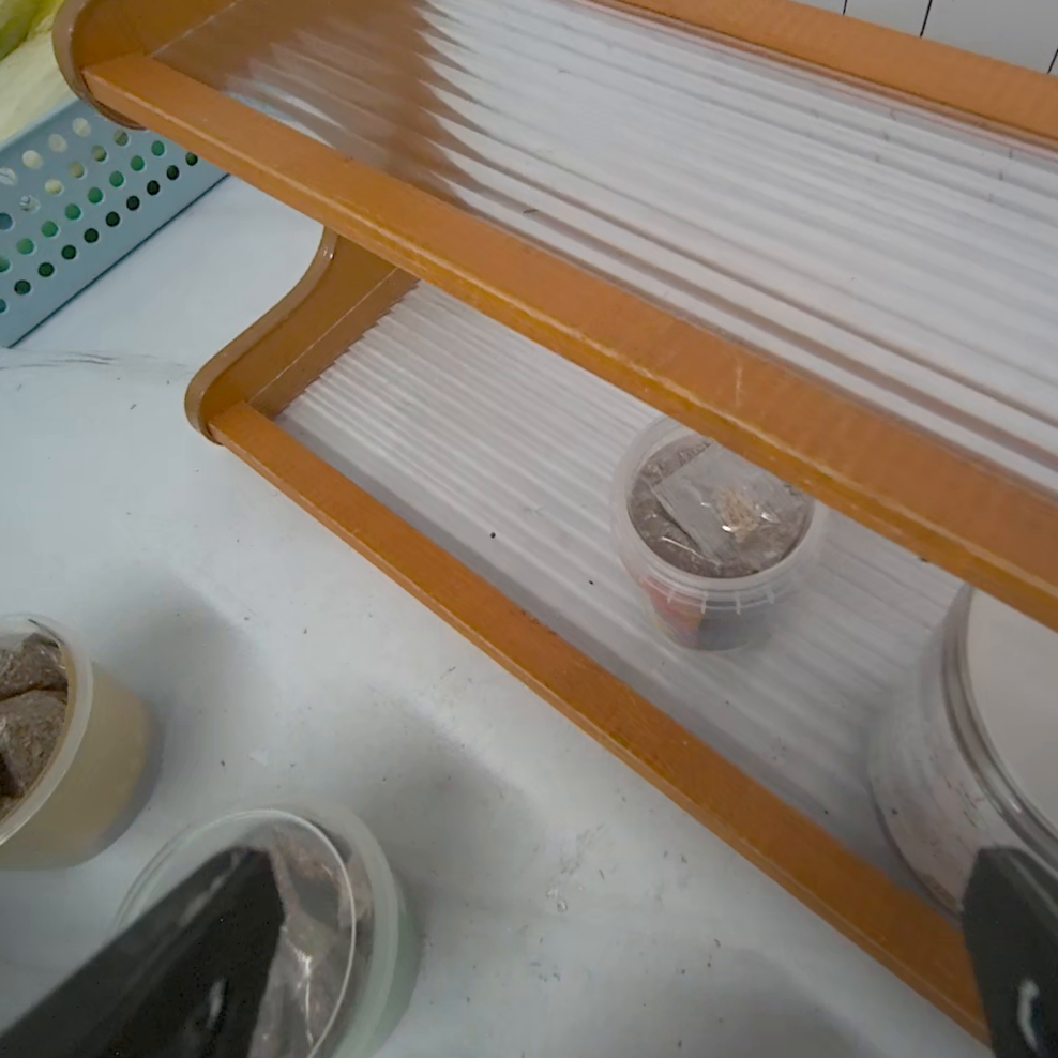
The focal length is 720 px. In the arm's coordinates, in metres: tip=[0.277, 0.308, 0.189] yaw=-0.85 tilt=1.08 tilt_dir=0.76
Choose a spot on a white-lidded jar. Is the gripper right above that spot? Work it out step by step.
White-lidded jar: pixel (708, 613)
Spot straight below the gripper: (661, 969)
Error right in the picture ≈ 0.018 m
Error up in the picture ≈ 0.089 m
Picture right, in the arm's axes = (cos(yaw), sin(yaw)) = (cos(-0.85), sin(-0.85)) = (0.660, -0.751)
Picture up, in the arm's axes = (-sin(yaw), cos(yaw)) = (0.751, 0.660)
Move = error right × picture right + error up × picture up = 0.018 × (0.660, -0.751) + 0.089 × (0.751, 0.660) = (0.079, 0.045) m
New position = tip + move = (0.277, 0.308) + (0.079, 0.045) = (0.356, 0.353) m
Distance to move = √(0.079² + 0.045²) = 0.091 m
Lined up (within 0.02 m)? 0.091 ≥ 0.02, so no
